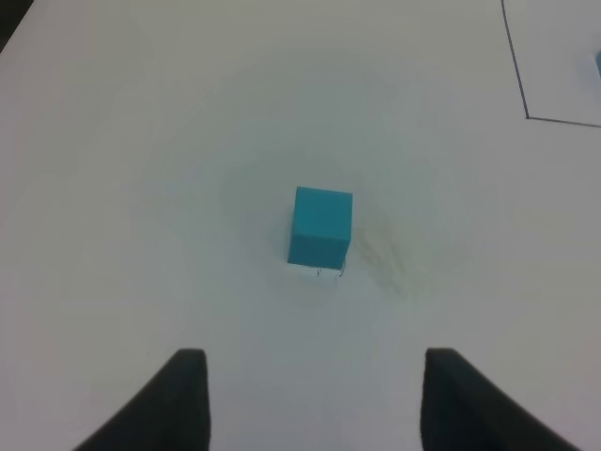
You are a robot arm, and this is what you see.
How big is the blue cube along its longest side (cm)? about 5.8 centimetres
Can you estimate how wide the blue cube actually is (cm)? about 3.8 centimetres
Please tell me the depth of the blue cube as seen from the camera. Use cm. about 36.4 centimetres
